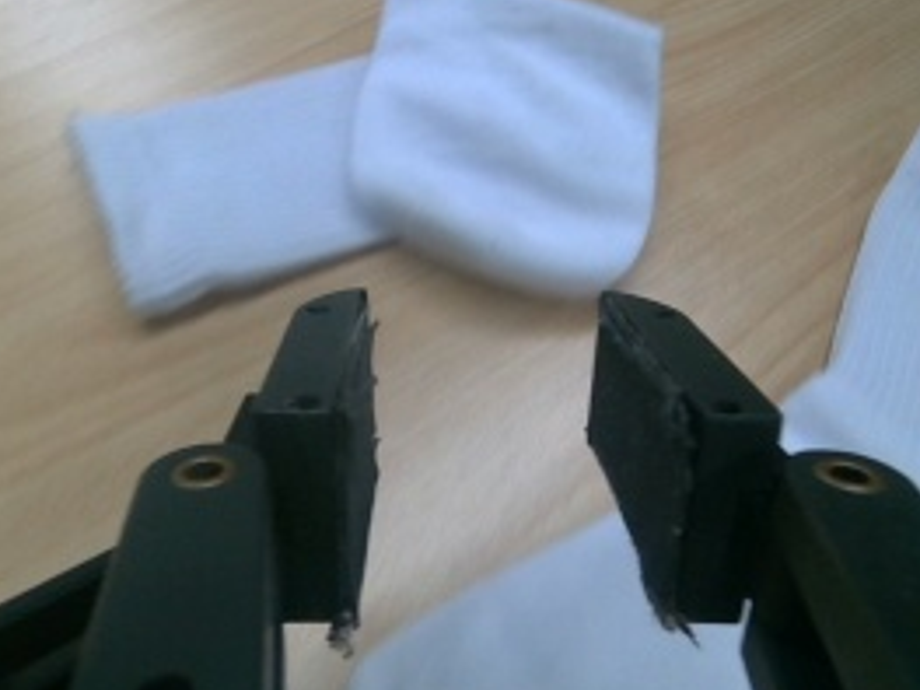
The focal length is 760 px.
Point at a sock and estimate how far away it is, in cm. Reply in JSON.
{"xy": [229, 208], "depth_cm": 20.2}
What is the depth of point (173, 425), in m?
0.178
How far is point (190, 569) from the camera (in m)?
0.063
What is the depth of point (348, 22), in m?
0.252
